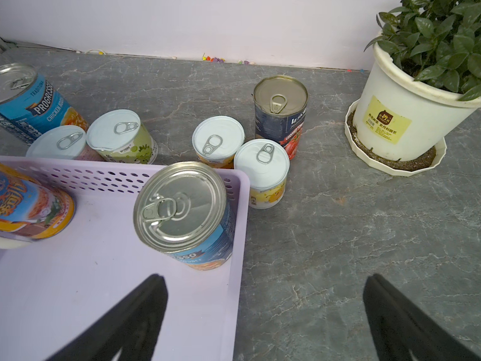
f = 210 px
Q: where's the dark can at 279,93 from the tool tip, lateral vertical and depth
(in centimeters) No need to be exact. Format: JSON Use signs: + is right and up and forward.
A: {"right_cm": 2, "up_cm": 5, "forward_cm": 24}
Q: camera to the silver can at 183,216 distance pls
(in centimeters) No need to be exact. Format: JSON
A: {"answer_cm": 19}
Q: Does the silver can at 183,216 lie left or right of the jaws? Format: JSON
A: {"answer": "left"}
